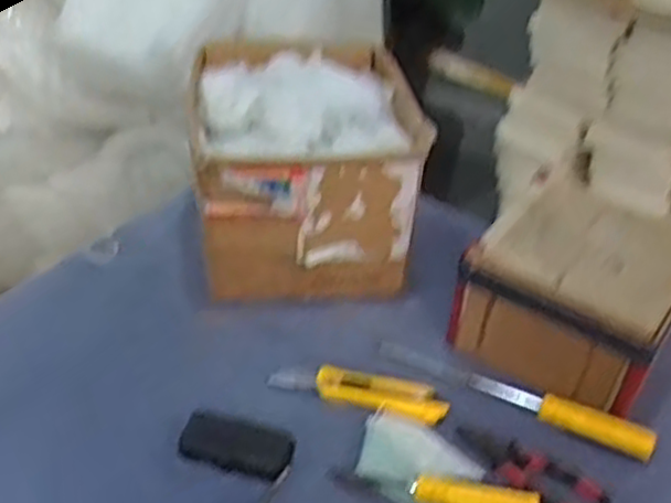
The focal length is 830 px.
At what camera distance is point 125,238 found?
42.59 inches

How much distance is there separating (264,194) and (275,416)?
0.780ft

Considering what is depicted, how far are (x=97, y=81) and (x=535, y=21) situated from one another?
3.746ft

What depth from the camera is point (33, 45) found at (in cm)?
145.6

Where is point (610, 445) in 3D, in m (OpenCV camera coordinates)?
(0.284, 0.200, 0.855)

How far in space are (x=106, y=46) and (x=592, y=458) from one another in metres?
1.024

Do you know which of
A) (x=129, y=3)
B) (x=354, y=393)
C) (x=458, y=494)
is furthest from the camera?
(x=129, y=3)

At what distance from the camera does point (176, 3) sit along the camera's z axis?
1400mm

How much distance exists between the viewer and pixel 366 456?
0.819 meters

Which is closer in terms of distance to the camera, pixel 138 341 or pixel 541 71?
pixel 138 341

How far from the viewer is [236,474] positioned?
0.809 m

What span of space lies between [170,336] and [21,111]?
2.681ft

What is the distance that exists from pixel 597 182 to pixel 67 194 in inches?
53.85

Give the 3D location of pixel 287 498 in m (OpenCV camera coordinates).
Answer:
(-0.045, 0.231, 0.777)

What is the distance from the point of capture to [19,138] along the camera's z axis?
1.586 metres

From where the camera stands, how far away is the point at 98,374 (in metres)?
0.889

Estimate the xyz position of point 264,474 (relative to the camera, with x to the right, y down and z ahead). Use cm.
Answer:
(-7.0, 21.9, 81.2)

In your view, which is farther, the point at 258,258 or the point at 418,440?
the point at 258,258

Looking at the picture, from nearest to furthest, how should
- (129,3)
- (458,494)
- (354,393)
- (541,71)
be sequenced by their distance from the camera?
1. (458,494)
2. (354,393)
3. (129,3)
4. (541,71)

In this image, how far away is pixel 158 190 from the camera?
157.8cm

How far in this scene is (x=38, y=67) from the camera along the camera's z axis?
147.4 centimetres

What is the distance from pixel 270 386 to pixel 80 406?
200 mm
